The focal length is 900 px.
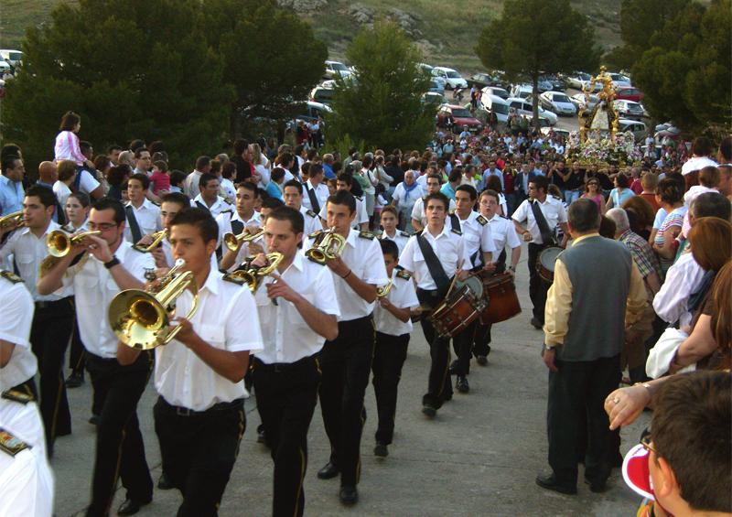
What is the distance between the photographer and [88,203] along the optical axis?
7879mm

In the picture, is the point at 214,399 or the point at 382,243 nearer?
the point at 214,399

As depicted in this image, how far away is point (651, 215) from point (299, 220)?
16.4 ft

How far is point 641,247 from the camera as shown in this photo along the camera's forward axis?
806 centimetres

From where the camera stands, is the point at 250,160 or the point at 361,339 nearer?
the point at 361,339

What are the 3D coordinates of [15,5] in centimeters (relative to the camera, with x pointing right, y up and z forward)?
(-1828, 1315, 4697)

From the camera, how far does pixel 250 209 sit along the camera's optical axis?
9086 mm

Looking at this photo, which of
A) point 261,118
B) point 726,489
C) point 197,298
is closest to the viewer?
point 726,489

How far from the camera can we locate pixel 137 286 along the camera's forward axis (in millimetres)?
5562

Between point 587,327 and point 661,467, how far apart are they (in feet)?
13.0

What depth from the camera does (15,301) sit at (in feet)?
14.8

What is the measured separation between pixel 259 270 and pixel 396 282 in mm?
2375

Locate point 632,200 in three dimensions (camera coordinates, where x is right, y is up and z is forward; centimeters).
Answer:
(278, 60, 941)

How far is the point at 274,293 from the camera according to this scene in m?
5.04

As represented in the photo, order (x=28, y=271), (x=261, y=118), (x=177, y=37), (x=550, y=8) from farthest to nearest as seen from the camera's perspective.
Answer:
(x=550, y=8) → (x=261, y=118) → (x=177, y=37) → (x=28, y=271)

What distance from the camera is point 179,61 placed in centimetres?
2245

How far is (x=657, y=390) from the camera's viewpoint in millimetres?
2477

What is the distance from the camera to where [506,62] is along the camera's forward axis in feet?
174

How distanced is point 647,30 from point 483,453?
52.3m

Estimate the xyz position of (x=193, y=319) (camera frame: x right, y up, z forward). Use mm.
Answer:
(-897, -319, 4691)

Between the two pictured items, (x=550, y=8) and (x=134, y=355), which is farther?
(x=550, y=8)

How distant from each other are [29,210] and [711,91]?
3431 centimetres

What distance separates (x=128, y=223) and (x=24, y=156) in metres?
12.4
